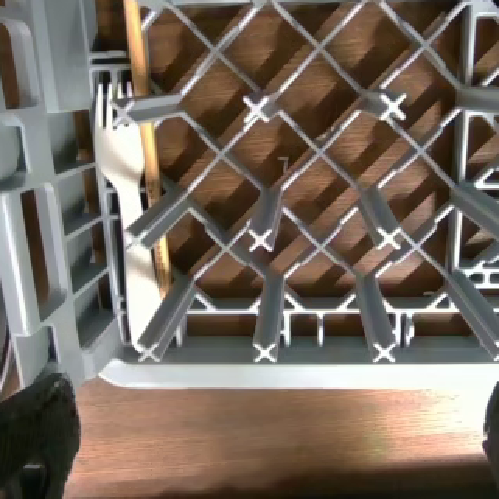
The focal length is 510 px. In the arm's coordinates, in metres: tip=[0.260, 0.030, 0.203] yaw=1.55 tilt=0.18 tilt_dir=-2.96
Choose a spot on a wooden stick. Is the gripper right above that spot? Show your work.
Wooden stick: at (134, 16)
Going straight down, the gripper lands at: (298, 189)
Gap right in the picture ≈ -0.085 m
Gap up in the picture ≈ 0.093 m
Picture right, in the arm's axes = (cos(yaw), sin(yaw)) = (cos(1.55), sin(1.55)) = (0.021, 1.000)
Picture up, in the arm's axes = (-sin(yaw), cos(yaw)) = (-1.000, 0.021)
Move = gap right · picture right + gap up · picture up = -0.085 · (0.021, 1.000) + 0.093 · (-1.000, 0.021) = (-0.095, -0.083) m
New position = tip + move = (0.260, 0.030) + (-0.095, -0.083) = (0.165, -0.053) m
Length of the move = √((-0.095)² + (-0.083)²) = 0.126 m
Lined up (within 0.02 m)? 0.126 ≥ 0.02, so no
